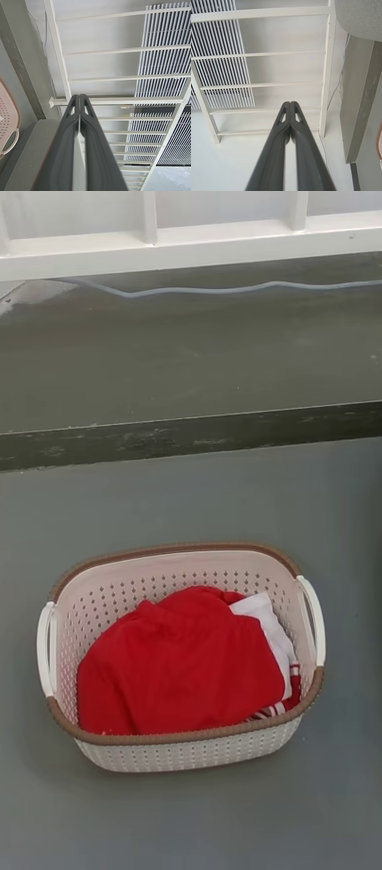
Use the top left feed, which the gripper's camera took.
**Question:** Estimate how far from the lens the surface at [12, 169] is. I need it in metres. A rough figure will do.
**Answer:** It's roughly 0.52 m from the lens.

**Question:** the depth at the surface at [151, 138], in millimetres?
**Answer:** Somewhere near 1284 mm.

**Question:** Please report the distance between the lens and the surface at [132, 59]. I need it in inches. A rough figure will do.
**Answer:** Its depth is about 35 in.

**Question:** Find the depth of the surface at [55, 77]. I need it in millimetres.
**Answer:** The depth is 1096 mm.

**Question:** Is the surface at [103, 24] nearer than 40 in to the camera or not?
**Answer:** Yes.

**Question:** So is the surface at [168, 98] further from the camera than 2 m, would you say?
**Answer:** No.

